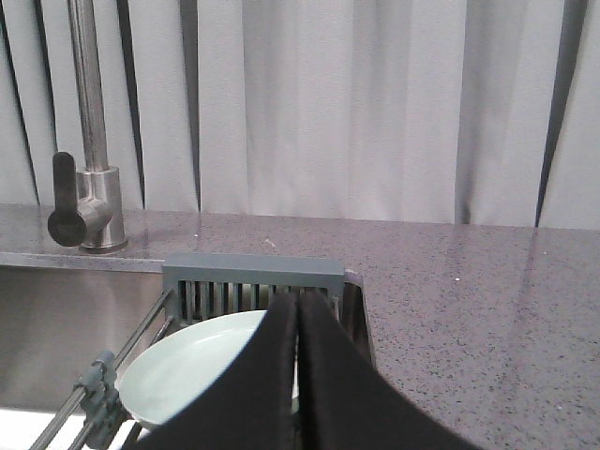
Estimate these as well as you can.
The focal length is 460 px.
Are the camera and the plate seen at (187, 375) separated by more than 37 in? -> no
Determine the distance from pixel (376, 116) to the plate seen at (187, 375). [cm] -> 39.5 cm
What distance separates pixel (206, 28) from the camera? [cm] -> 58.6 cm
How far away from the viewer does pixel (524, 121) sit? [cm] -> 60.0 cm
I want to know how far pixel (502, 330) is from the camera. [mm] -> 401 mm
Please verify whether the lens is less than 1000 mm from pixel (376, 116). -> yes
